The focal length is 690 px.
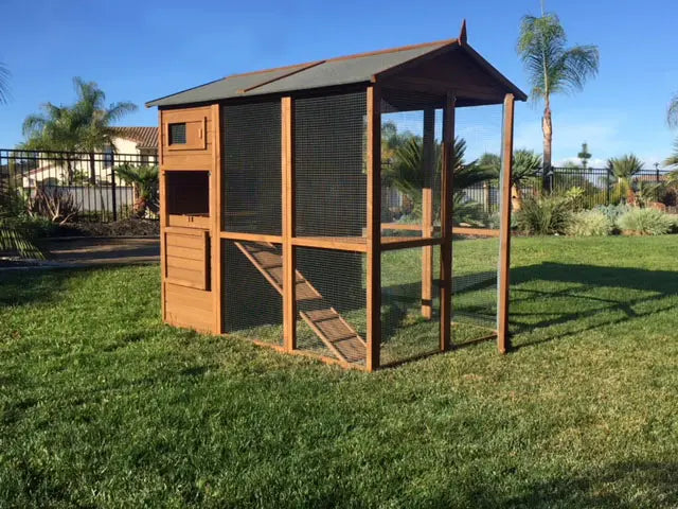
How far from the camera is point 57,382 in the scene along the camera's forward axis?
501 centimetres

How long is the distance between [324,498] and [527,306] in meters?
5.67

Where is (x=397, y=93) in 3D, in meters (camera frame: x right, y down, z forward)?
(0.48, -1.32, 5.66)

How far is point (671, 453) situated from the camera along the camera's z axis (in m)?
3.86

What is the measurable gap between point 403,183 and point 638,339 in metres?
2.77

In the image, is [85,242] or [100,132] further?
[100,132]

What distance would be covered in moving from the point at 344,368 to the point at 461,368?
0.94 metres

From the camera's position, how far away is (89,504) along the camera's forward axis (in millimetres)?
3199

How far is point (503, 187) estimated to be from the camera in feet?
20.4

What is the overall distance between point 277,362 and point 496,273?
8.13ft

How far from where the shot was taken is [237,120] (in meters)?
6.36

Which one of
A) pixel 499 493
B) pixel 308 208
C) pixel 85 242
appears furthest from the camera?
pixel 85 242

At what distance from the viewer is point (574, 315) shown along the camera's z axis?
794cm

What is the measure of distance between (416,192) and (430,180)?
0.74ft

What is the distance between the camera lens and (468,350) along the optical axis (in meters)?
6.23

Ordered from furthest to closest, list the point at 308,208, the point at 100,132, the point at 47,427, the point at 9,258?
the point at 100,132
the point at 9,258
the point at 308,208
the point at 47,427

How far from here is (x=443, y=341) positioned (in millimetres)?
6203

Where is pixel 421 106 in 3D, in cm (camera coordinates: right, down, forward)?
(72, -130, 606)

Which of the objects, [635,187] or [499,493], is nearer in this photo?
[499,493]

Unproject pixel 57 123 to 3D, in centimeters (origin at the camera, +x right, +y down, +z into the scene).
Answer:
(-1345, -626, 3300)

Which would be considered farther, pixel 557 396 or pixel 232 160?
pixel 232 160

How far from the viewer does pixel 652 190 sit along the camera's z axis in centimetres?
2403

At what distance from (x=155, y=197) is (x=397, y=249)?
14194 mm
